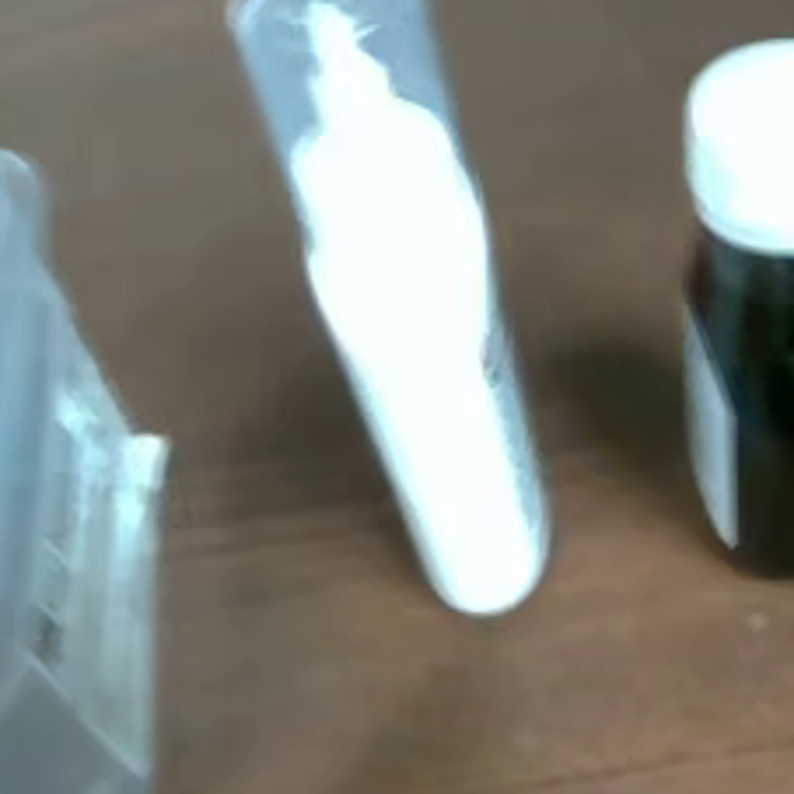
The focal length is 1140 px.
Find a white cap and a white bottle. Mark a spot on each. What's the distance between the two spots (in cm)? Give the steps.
White cap: pixel (788, 99), depth ~ 18.1 cm
White bottle: pixel (421, 410), depth ~ 21.0 cm
Offset in the image plane ~ 7.7 cm
Depth offset = 21.0 - 18.1 = 2.9 cm
Total distance = sqrt(offset in the image plane**2 + depth offset**2) = sqrt(7.7**2 + 2.9**2) = 8.2 cm
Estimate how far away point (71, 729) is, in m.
0.21
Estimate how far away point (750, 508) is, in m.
0.23
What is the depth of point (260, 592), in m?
0.28
